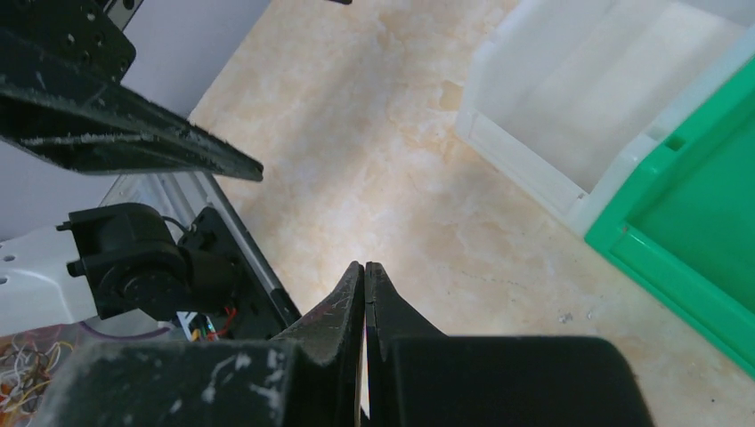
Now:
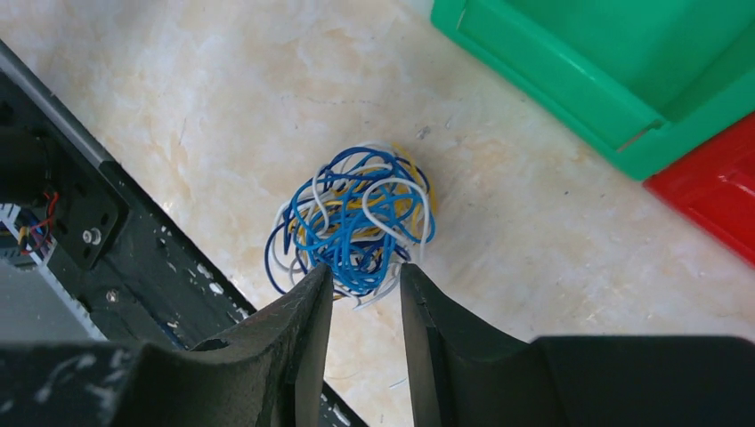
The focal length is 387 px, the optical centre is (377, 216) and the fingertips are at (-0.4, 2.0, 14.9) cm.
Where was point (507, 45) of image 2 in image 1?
[655, 272]
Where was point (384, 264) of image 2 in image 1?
out of view
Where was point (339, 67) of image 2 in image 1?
[492, 251]
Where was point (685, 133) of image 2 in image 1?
out of view
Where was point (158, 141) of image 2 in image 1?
[324, 281]
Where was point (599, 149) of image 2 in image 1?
[744, 367]
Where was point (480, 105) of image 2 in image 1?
[620, 304]
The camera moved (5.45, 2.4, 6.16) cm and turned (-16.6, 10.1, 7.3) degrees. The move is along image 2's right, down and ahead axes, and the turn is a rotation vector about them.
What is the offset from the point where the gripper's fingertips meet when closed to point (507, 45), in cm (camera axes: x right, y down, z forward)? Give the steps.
In image 1: (655, 272)
Lens distortion: small
Corrected for the turn = (655, 272) rotated by (16.6, -10.1, -7.3) degrees = (562, 130)
Disparity in y = 130 - 45 = 85 px
Pixels from centre = 130 - 216 = -86 px
Depth = (focal length * move down - pixels from centre * move ahead) / disparity = (387 * 2.4 - (-86) * 6.16) / 85 = (928.8 - (-529.76)) / 85 = 1458.56 / 85 = 17.2 cm
Right of the camera = (x - centre x) * depth / focal length = (507 - 377) * 17.2 / 387 = 5.8 cm
Down from the camera = (y - centre y) * depth / focal length = (45 - 216) * 17.2 / 387 = -7.6 cm
From the fingertips = (right, down, depth) - fingertips = (5.8, -7.6, 17.2) - (-0.4, 2.0, 14.9) = (6.2, -9.6, 2.3) cm
Between the fingers? no
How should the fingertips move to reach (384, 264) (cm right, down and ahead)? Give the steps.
In image 1: out of view, so can't triangulate
Depth by eye: about 17.1 cm
Right of the camera = (x - centre x) * depth / focal length = (384 - 377) * 17.1 / 387 = 0.3 cm
Down from the camera = (y - centre y) * depth / focal length = (264 - 216) * 17.1 / 387 = 2.1 cm
From the fingertips = (right, down, depth) - fingertips = (0.3, 2.1, 17.1) - (-0.4, 2.0, 14.9) = (0.7, 0.1, 2.2) cm
Between the fingers? maybe
